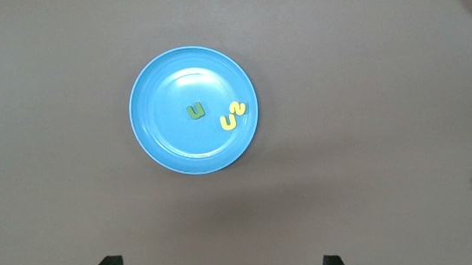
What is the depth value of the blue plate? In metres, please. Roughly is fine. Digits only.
0.54
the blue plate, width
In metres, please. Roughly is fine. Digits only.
0.20
